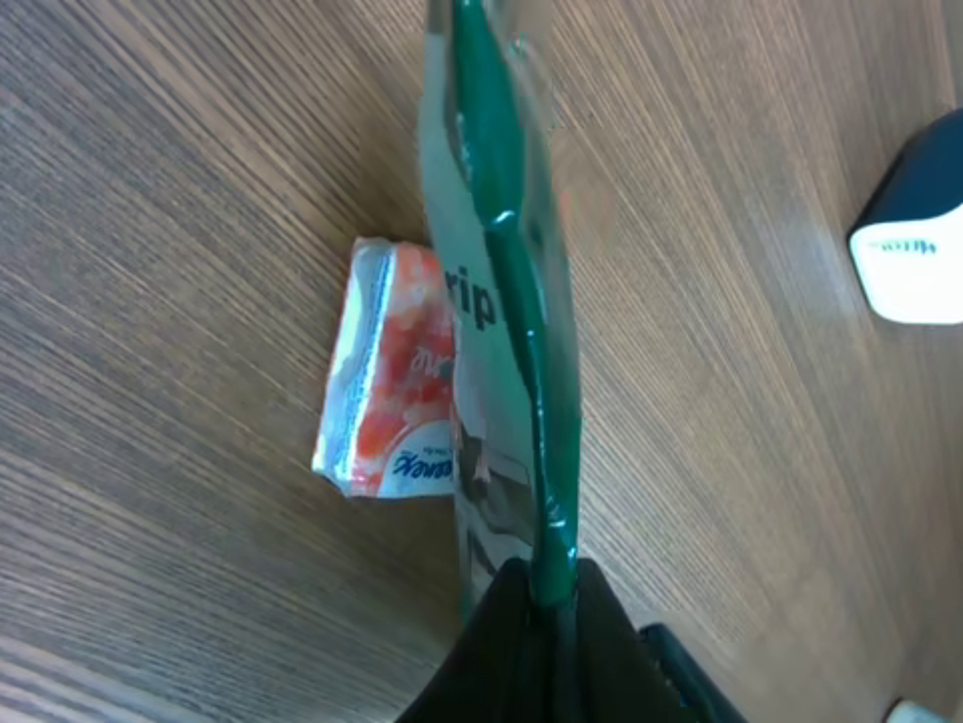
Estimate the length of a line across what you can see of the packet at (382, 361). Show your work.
Real size ≈ 7.4 cm
Edge pixels: (382, 239), (382, 497)
Size in the image = 497 − 239 = 258 px
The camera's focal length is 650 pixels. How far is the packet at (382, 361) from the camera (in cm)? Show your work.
Distance from the camera = focal length × real size / size in the image = 650 × 7.4 / 258 = 18.6 cm
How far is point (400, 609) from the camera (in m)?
0.236
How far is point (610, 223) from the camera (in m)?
0.261
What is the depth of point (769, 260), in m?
0.335
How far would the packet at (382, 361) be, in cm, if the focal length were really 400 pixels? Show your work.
Distance from the camera = focal length × real size / size in the image = 400 × 7.4 / 258 = 11.5 cm
